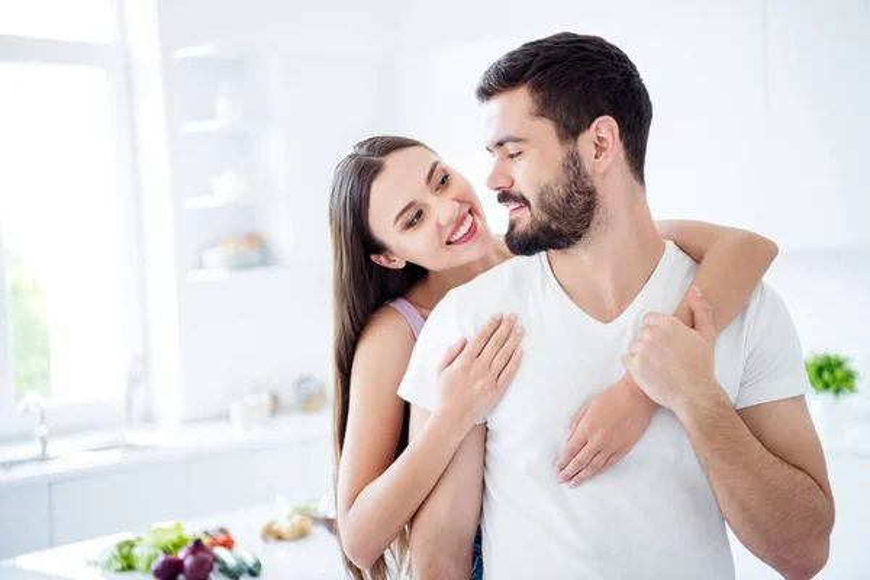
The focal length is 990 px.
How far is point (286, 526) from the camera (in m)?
2.52
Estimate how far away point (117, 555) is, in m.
2.40
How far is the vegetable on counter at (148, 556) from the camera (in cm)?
237.1
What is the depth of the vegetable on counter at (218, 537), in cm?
245.0
